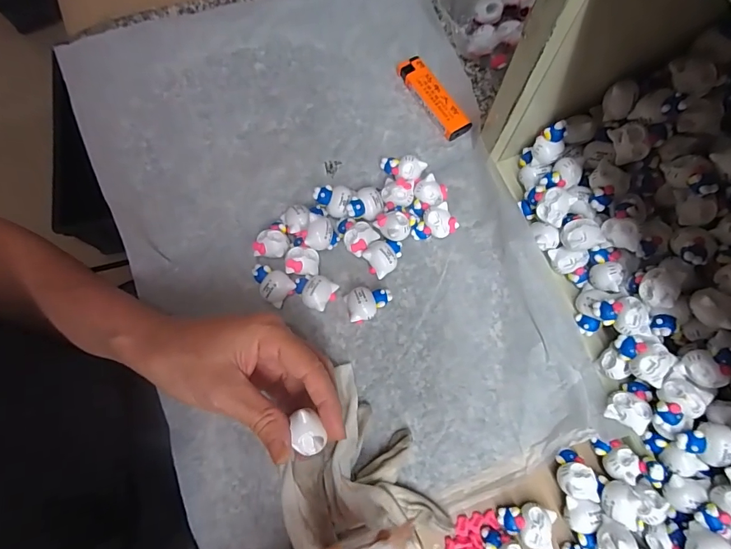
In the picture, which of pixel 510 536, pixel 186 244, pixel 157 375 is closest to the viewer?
pixel 157 375

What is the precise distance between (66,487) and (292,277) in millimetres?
205

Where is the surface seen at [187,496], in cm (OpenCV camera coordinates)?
(-12.4, 15.4, 29.7)

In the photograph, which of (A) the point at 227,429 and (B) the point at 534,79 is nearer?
(B) the point at 534,79

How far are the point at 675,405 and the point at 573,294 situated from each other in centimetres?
9.4

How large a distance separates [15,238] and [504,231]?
0.36 metres

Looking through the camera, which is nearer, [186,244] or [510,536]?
[510,536]

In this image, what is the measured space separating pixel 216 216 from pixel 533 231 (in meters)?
0.25

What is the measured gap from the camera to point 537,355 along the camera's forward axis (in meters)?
0.31

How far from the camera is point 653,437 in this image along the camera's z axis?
0.29m

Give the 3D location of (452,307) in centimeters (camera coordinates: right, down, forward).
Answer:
(6.8, 2.6, 33.3)

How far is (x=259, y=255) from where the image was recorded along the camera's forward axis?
33.3 cm

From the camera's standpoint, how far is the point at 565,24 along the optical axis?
8.57 inches

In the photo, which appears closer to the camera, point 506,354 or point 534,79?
point 534,79

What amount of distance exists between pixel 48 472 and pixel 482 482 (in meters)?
0.29

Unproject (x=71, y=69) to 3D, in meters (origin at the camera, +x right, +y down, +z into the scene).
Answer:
(-0.248, -0.173, 0.360)

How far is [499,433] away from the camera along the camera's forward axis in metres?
0.31

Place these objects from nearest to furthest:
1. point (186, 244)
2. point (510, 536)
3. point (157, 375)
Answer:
point (157, 375), point (510, 536), point (186, 244)

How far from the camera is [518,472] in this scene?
30.1 centimetres

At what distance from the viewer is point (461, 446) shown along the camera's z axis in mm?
306

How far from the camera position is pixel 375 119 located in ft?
1.21

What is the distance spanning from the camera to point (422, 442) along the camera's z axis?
0.31 m

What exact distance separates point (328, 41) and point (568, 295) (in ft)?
0.98
